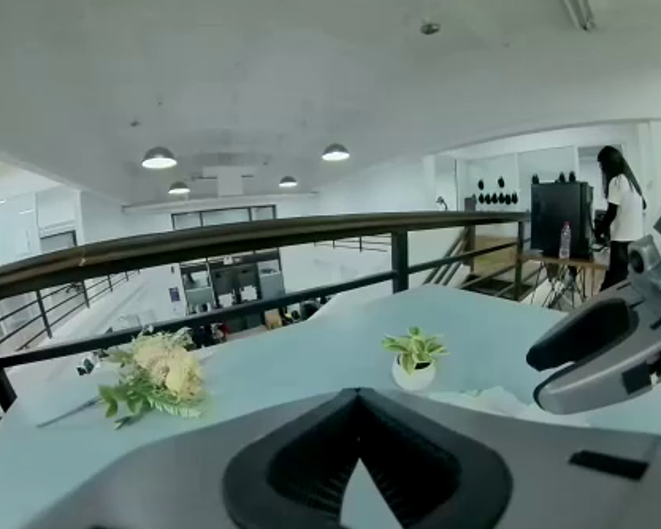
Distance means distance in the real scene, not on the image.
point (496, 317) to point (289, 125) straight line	5.30 m
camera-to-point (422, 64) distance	2.93 m
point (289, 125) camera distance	4.63 m
